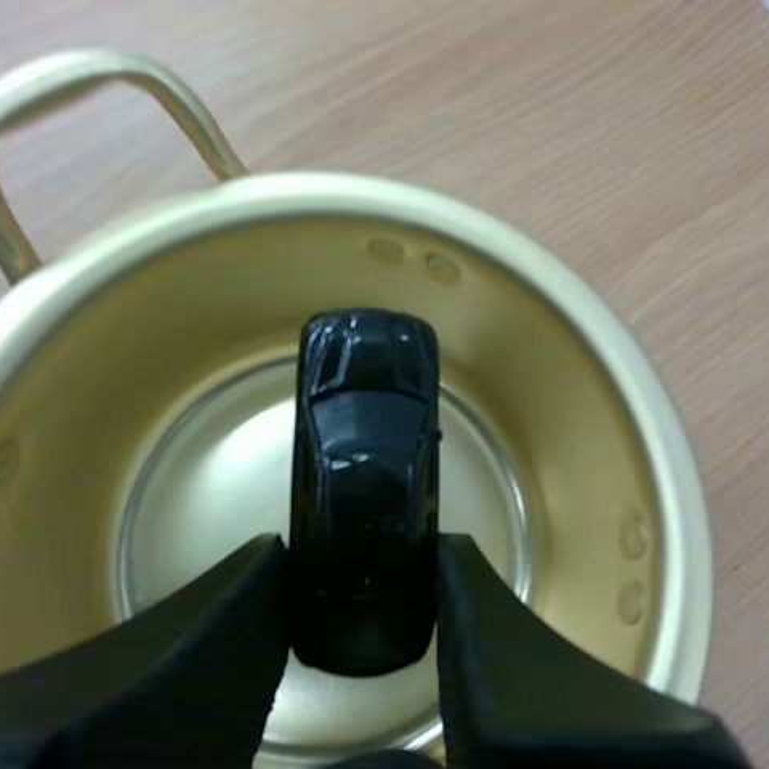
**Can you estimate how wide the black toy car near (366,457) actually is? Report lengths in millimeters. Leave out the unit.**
26

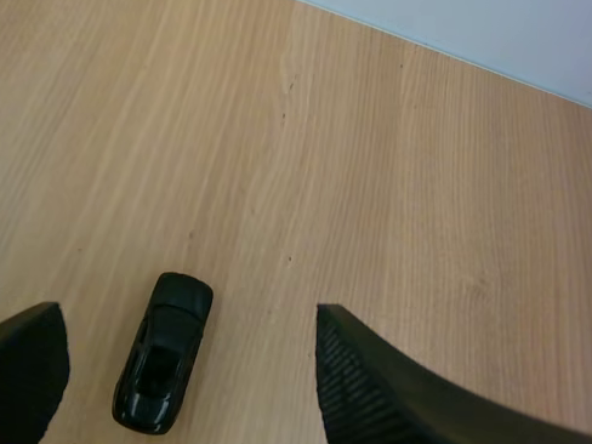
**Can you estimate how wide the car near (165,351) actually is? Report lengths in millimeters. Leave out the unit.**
26

